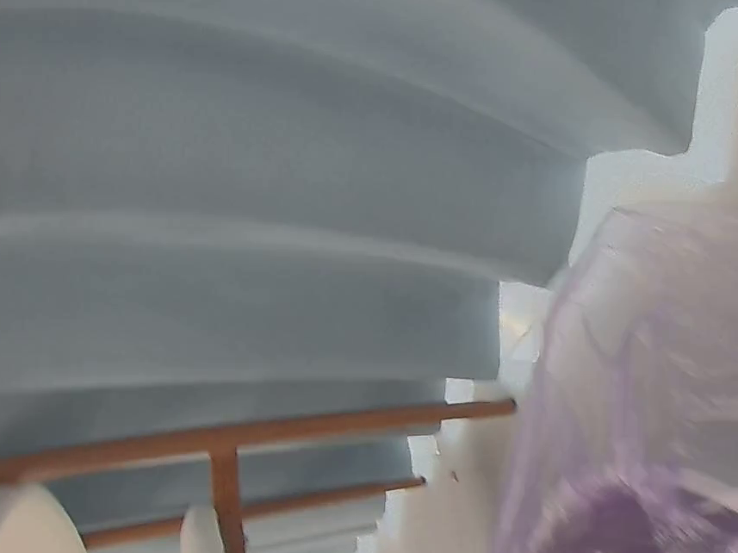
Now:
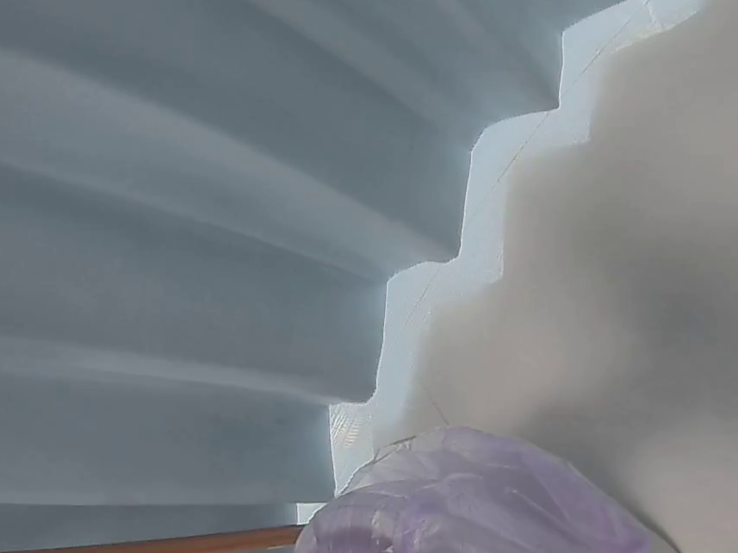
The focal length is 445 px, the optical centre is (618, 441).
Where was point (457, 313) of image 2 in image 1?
[669, 208]
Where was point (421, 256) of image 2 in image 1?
[639, 141]
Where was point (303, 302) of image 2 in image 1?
[503, 176]
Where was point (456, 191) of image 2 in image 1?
[689, 74]
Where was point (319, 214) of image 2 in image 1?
[541, 81]
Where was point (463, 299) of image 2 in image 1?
[678, 194]
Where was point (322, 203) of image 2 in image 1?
[551, 70]
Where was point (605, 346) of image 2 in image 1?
out of view
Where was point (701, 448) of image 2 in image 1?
out of view
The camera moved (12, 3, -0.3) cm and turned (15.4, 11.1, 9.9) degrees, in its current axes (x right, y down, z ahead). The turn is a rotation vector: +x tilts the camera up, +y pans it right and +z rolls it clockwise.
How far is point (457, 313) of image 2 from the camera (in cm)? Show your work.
Match in image 1: (669, 208)
Lens distortion: too large to triangulate
Estimated depth ≈ 49.7 cm
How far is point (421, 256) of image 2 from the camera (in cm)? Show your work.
Match in image 1: (639, 141)
Lens distortion: too large to triangulate
Estimated depth ≈ 45.3 cm
